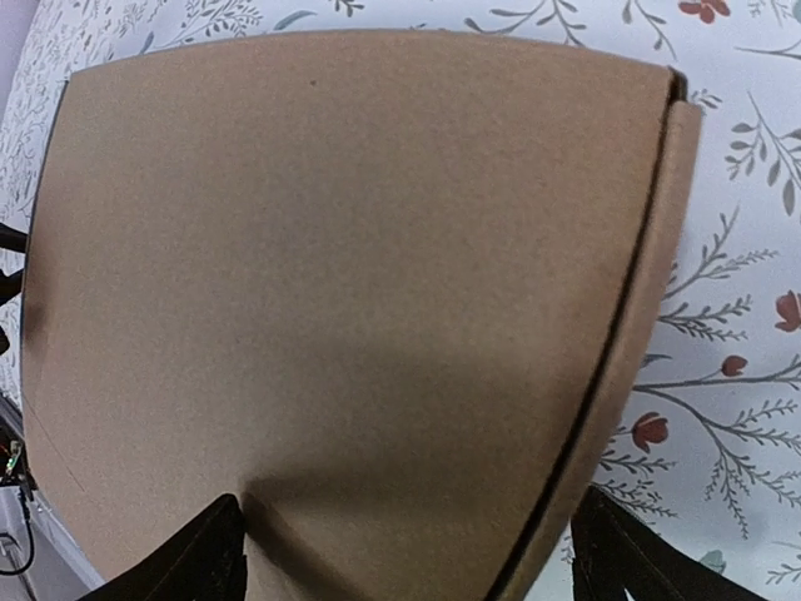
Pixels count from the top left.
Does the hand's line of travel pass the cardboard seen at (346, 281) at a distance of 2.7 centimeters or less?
no
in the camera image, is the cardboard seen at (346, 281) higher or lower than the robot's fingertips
higher
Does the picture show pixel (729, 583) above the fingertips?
no
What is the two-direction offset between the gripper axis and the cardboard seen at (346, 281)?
12 millimeters to the left and 55 millimeters up
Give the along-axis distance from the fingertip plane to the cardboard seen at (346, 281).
15 millimeters
